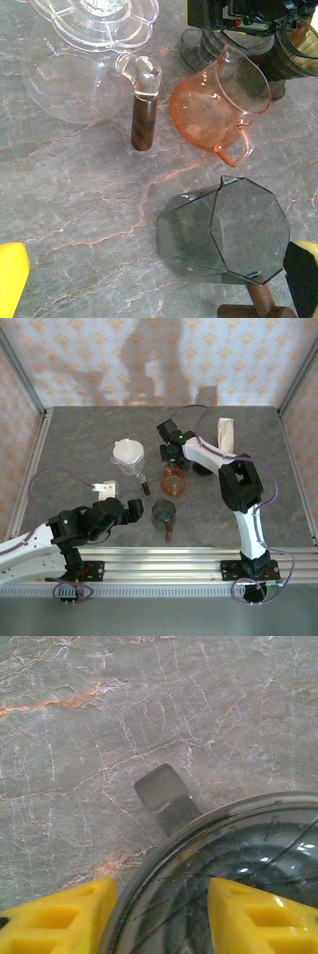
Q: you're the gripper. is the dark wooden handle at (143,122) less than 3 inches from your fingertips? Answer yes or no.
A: No.
